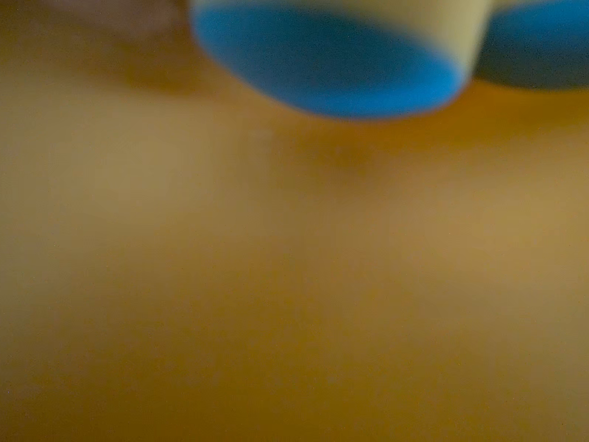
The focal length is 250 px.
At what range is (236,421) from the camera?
0.047 metres

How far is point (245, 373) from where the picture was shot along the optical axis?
0.149 feet

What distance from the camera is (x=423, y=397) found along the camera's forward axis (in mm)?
45

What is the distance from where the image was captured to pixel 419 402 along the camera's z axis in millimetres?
46

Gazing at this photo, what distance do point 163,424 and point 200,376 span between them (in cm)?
1.1

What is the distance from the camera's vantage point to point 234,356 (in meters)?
0.044

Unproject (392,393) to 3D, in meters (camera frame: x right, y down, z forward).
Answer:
(0.019, 0.032, 0.048)

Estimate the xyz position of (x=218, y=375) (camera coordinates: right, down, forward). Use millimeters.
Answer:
(-14, 26, 45)

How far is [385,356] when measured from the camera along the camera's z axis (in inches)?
1.93

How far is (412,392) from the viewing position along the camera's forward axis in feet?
0.154

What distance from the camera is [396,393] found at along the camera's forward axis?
48mm

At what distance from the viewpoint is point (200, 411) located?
0.152ft

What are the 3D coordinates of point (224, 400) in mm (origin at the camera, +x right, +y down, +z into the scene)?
(-13, 31, 46)
